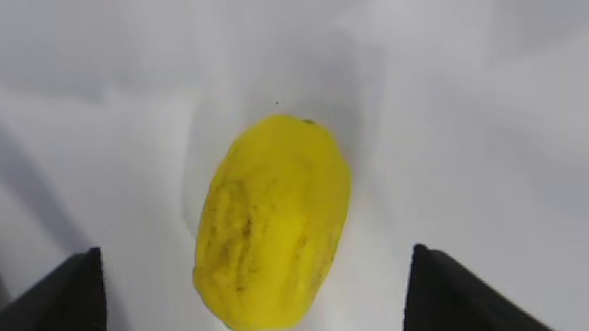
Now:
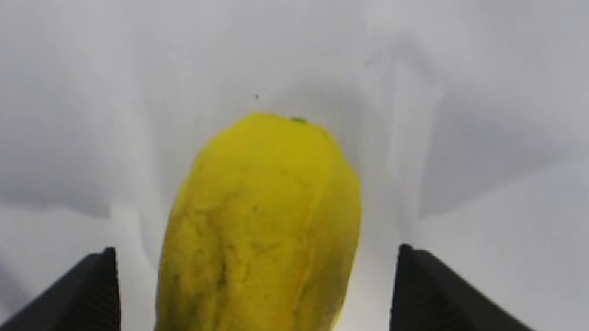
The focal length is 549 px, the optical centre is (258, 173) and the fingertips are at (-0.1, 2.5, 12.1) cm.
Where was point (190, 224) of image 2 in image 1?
[225, 191]
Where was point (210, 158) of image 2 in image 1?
[242, 145]
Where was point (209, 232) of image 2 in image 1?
[239, 197]
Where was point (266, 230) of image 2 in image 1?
[280, 196]
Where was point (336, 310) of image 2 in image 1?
[327, 262]
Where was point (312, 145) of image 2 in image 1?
[316, 140]
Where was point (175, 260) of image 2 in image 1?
[213, 217]
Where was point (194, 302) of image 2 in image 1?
[225, 246]
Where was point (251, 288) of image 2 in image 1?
[267, 237]
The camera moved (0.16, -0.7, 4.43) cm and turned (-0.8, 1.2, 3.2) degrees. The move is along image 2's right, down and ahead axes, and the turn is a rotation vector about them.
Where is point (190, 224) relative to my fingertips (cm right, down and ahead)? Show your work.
Same point in image 1: (225, 191)
Lens distortion: small
Without the rotation = (225, 191) rotated by (0.8, -1.2, -3.2) degrees = (214, 185)
Shift in y = 185 - 224 = -39 px
Pixels from centre = 185 - 173 = 12 px
Depth = (focal length * move down - pixels from centre * move ahead) / shift = (549 * (-0.7) - 12 * 4.43) / (-39) = (-384.3 - 53.16) / (-39) = -437.46 / (-39) = 11.2 cm
Right of the camera = (x - centre x) * depth / focal length = (190 - 258) * 11.2 / 549 = -1.4 cm
Down from the camera = (y - centre y) * depth / focal length = (224 - 173) * 11.2 / 549 = 1.0 cm
Offset = (right, down, depth) - fingertips = (-1.4, 1.0, 11.2) - (-0.1, 2.5, 12.1) = (-1.3, -1.5, -0.9) cm
If I closed now, would that point be between the fingertips? maybe
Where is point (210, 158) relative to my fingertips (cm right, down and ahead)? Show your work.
Same point in image 1: (242, 145)
Lens distortion: small
Without the rotation = (242, 145) rotated by (0.8, -1.2, -3.2) degrees = (229, 139)
Shift in x = 229 - 210 = 19 px
Pixels from centre = 229 - 258 = -29 px
Depth = (focal length * move right - pixels from centre * move ahead) / shift = (549 * 0.16 - (-29) * 4.43) / 19 = (87.84 - (-128.47)) / 19 = 216.31 / 19 = 11.4 cm
Right of the camera = (x - centre x) * depth / focal length = (210 - 258) * 11.4 / 549 = -1.0 cm
Down from the camera = (y - centre y) * depth / focal length = (158 - 173) * 11.4 / 549 = -0.3 cm
Offset = (right, down, depth) - fingertips = (-1.0, -0.3, 11.4) - (-0.1, 2.5, 12.1) = (-0.9, -2.8, -0.7) cm
If I closed now, would that point be between the fingertips? no
